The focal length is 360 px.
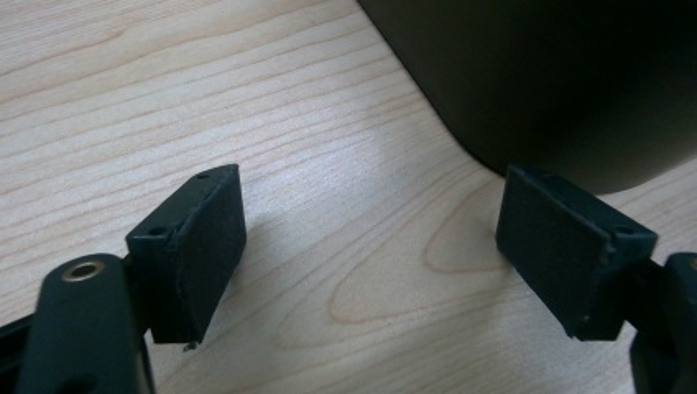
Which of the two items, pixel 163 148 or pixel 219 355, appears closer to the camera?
pixel 219 355

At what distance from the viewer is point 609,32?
63 millimetres

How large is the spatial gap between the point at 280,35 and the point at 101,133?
72 millimetres

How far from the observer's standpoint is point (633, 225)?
0.198ft

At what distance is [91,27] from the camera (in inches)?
5.39

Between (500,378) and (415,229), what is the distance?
4.3 centimetres

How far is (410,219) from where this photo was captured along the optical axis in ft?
0.343

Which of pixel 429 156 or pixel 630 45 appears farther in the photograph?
pixel 429 156

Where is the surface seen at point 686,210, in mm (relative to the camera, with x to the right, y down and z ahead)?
(102, 4, 107)

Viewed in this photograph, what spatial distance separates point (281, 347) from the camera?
0.293ft

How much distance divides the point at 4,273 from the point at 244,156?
0.071m

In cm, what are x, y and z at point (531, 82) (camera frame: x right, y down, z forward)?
(4.1, -2.6, 8.0)

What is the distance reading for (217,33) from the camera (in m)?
0.136

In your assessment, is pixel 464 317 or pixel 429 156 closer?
pixel 464 317

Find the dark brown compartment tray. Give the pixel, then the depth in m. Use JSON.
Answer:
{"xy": [561, 84], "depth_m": 0.076}

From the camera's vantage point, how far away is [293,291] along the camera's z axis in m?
0.095

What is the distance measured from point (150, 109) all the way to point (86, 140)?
0.072ft

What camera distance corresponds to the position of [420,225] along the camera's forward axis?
0.104 m
